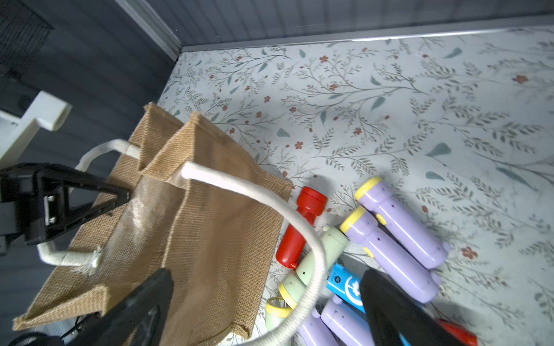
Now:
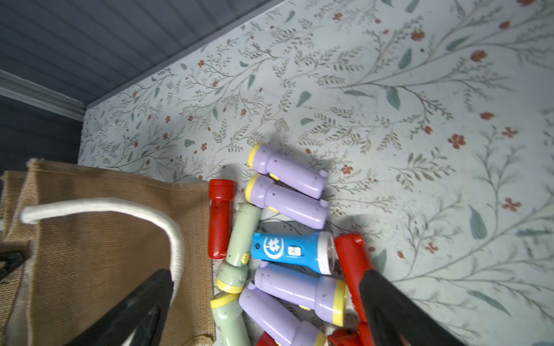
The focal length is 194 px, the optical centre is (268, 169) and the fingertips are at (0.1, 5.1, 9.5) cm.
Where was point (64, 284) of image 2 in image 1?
[188, 246]
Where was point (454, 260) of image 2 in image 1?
out of view
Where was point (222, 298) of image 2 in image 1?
[283, 310]
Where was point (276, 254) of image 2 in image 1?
[358, 300]
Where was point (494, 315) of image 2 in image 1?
out of view
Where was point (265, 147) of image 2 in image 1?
[384, 185]
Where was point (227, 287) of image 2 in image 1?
[291, 301]
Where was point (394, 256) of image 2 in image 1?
out of view
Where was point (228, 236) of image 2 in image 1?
[304, 250]
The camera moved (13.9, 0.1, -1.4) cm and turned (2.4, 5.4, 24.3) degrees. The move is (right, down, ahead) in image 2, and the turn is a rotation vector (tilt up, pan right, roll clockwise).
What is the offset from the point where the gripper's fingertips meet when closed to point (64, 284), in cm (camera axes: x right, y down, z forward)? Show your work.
In image 1: (188, 246)
Lens distortion: small
With the camera's turn undone = (188, 246) rotated by (-2.4, -5.4, -24.3) degrees = (208, 290)
Disparity in x = 208 - 64 = 144 px
Pixels from centre = 208 - 268 = -60 px
Depth = (focal length * move right - pixels from centre * move ahead) / disparity = (194 * 13.9 - (-60) * (-1.4)) / 144 = (2696.6 - 84) / 144 = 2612.6 / 144 = 18.1 cm
Right of the camera ≈ -19.0 cm
Down from the camera ≈ 10.0 cm
Offset = (right, down, depth) - fingertips = (-19.0, 10.0, 18.1) - (0.1, 5.1, 9.5) = (-19.1, 4.9, 8.6) cm
Between the fingers? no
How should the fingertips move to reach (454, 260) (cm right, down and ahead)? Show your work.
In image 1: out of view, so can't triangulate
Depth by eye ≈ 21.9 cm
Right of the camera ≈ 21.0 cm
Down from the camera ≈ 9.5 cm
Offset = (right, down, depth) - fingertips = (21.0, 9.5, 21.9) - (0.1, 5.1, 9.5) = (20.9, 4.4, 12.4) cm
Between the fingers? no
